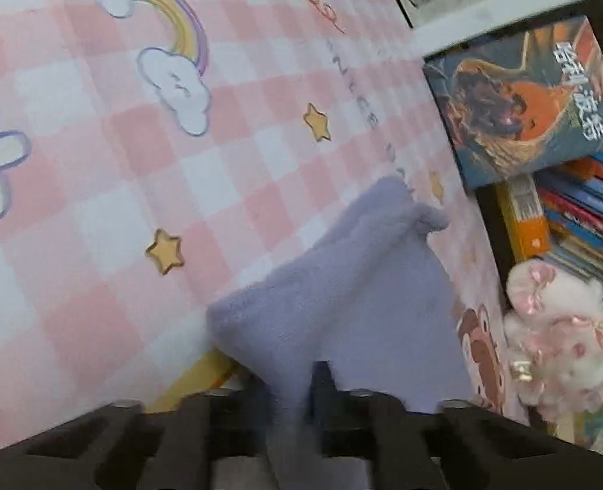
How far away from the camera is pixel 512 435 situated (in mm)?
74

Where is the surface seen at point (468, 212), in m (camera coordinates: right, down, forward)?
(0.199, -0.040, 0.493)

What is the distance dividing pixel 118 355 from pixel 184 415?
0.051m

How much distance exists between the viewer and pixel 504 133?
0.461m

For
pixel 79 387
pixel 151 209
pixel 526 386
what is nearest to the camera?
pixel 79 387

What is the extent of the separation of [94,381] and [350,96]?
25.7 cm

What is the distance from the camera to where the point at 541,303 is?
47.2cm

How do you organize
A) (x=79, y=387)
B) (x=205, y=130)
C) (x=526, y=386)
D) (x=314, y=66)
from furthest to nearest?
(x=526, y=386)
(x=314, y=66)
(x=205, y=130)
(x=79, y=387)

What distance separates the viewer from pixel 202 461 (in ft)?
0.224

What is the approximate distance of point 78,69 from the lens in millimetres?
134

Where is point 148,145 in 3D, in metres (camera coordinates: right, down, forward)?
(-0.057, -0.038, 0.154)

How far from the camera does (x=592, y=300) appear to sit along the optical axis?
455mm

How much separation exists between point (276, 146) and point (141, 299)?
4.40 inches

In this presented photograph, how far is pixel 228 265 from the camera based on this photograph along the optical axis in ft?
0.566

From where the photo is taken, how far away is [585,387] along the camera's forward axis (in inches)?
17.63

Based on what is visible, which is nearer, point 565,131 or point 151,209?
point 151,209

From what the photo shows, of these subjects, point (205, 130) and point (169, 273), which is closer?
point (169, 273)

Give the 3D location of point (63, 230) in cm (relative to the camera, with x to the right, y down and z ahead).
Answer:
(-7.3, -0.5, 12.0)

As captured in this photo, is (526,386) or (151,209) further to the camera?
(526,386)

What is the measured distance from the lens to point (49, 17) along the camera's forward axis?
0.411 feet

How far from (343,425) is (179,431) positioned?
0.122ft

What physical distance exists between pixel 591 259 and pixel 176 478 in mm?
685

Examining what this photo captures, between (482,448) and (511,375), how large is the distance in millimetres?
535
